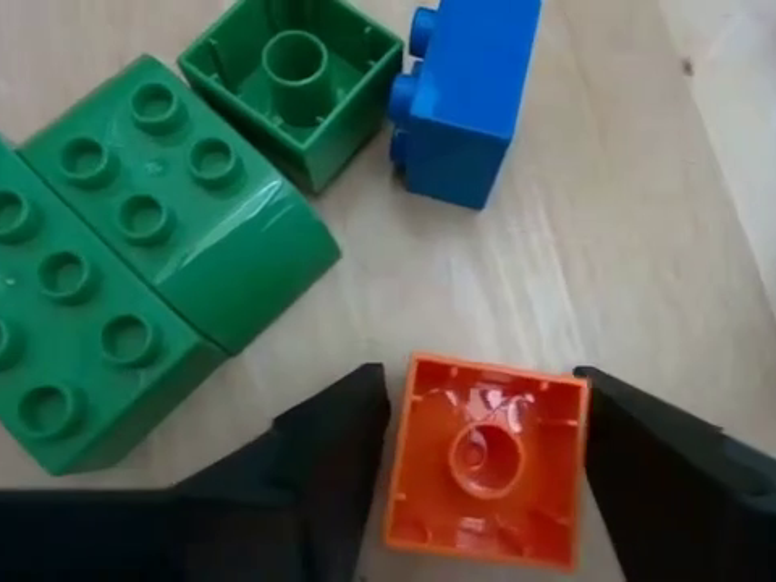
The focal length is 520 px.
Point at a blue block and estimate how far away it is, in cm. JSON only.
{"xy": [466, 96], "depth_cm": 9.0}
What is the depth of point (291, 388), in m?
0.106
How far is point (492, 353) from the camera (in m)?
0.112
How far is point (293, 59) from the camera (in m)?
0.105
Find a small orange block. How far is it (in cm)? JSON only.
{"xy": [485, 461], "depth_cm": 8.6}
